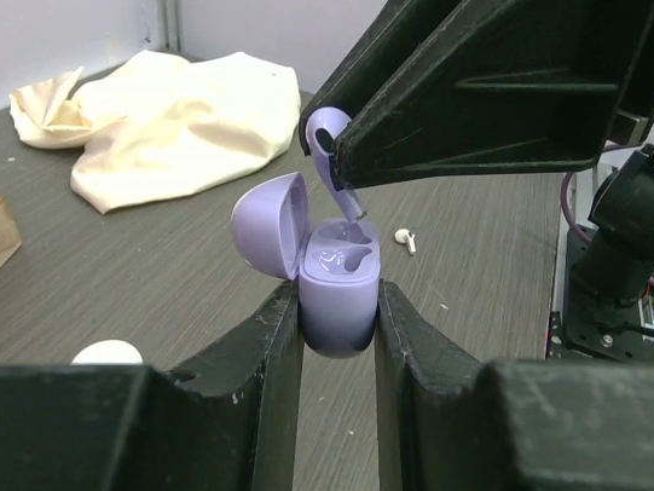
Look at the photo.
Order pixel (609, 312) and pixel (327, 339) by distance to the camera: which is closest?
pixel (327, 339)
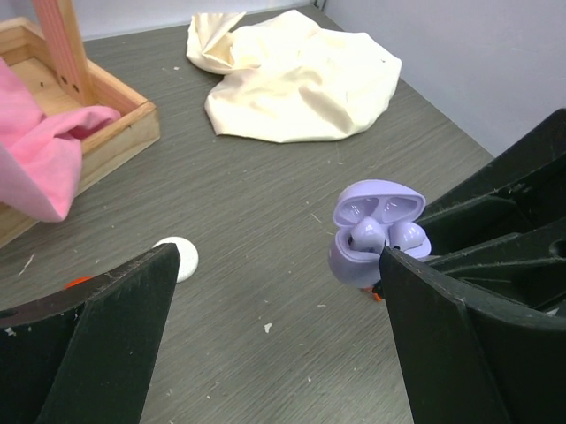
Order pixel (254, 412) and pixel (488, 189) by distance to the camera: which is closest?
pixel (488, 189)
